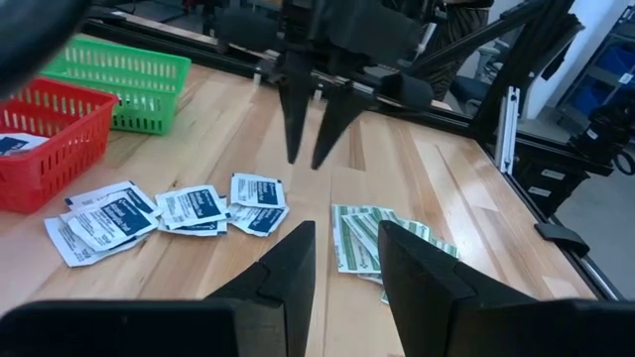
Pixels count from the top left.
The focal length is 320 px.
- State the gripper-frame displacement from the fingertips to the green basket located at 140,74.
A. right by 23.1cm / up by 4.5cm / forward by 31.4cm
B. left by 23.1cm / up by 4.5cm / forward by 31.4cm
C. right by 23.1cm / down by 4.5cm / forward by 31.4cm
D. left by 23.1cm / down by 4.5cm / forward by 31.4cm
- B.
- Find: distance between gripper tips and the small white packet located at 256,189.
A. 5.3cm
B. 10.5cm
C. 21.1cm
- C.
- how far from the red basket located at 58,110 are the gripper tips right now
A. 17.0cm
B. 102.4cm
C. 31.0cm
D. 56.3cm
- C.
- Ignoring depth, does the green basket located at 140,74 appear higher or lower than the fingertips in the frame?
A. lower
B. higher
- B.
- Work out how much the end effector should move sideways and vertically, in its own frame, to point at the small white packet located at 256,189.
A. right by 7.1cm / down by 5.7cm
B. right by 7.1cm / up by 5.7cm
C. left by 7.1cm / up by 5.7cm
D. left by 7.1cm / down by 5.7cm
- D.
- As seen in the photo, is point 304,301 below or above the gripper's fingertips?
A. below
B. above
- A.
